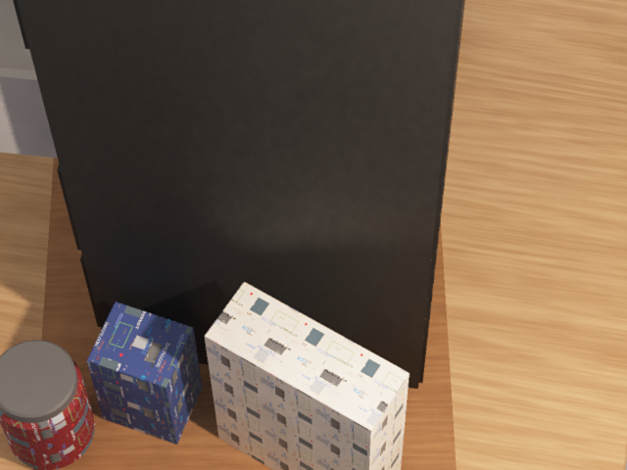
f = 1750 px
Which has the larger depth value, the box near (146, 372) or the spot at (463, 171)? spot at (463, 171)
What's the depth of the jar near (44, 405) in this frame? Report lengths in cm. 149
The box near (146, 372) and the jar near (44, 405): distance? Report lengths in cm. 9
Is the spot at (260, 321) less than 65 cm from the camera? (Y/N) N
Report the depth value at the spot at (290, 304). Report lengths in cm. 151
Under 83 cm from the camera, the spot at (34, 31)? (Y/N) N
